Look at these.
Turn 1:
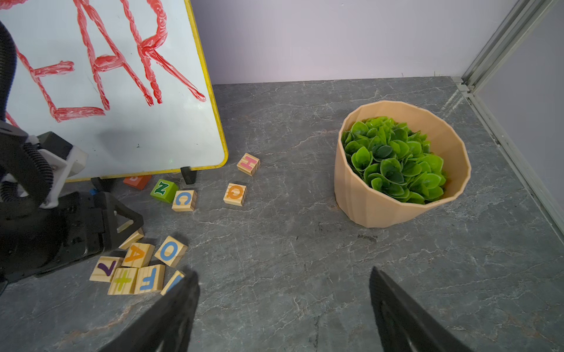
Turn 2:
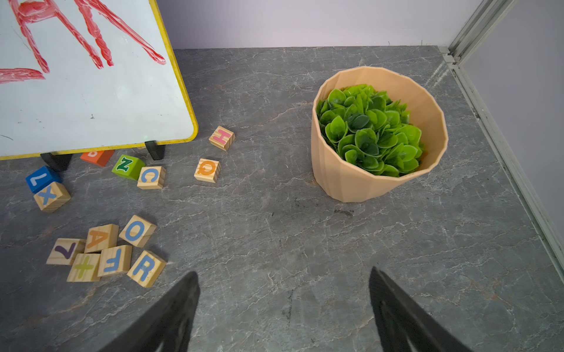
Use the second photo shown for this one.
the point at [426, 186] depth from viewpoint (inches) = 12.0
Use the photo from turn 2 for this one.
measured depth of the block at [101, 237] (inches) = 10.2
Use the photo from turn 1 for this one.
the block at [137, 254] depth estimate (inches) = 11.0
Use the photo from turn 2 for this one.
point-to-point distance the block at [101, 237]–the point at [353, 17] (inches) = 22.2
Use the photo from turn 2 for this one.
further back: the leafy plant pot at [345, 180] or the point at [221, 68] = point at [221, 68]
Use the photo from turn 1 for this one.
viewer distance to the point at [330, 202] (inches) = 12.6
